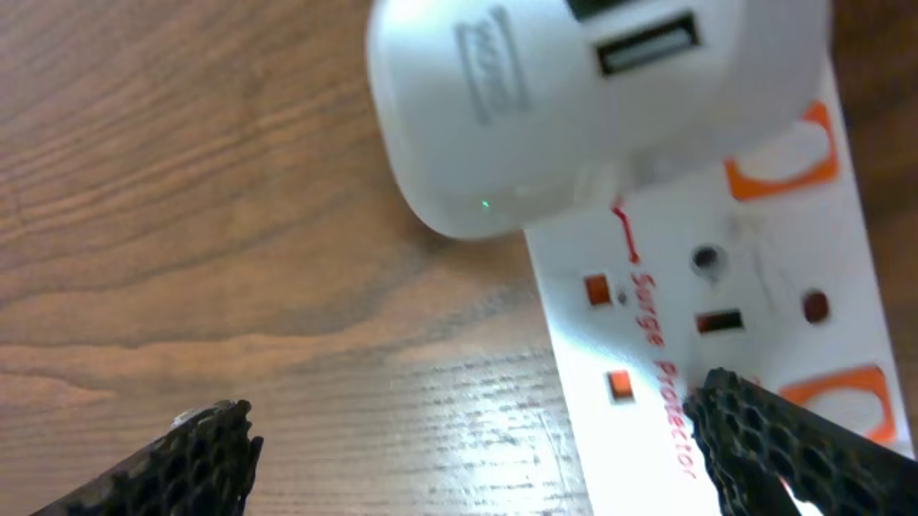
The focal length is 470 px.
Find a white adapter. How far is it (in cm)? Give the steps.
Pixel: (555, 101)
Edge pixels: (379, 118), (796, 118)
Size in pixels = 796 - 379 = 417 px
True size ~ 6.6 cm
Depth = focal length * true size / size in pixels = 470 * 6.6 / 417 = 7.4 cm
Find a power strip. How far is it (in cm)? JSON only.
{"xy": [709, 277], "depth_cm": 9.6}
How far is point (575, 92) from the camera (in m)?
0.068
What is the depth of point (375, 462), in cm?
16.2
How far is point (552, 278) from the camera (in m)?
0.107
